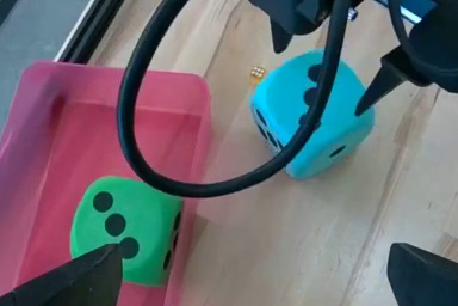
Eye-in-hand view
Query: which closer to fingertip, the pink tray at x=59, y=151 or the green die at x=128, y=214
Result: The green die
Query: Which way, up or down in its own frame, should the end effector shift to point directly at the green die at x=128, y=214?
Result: Down
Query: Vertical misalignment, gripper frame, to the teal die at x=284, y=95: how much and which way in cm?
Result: 2.1 cm up
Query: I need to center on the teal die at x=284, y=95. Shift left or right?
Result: Right
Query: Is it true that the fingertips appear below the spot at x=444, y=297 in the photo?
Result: No
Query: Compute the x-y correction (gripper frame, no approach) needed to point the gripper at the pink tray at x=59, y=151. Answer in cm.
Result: 18.8 cm left / 4.7 cm down
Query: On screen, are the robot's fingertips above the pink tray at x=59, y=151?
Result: No
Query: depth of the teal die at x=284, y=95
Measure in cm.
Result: 31.3 cm
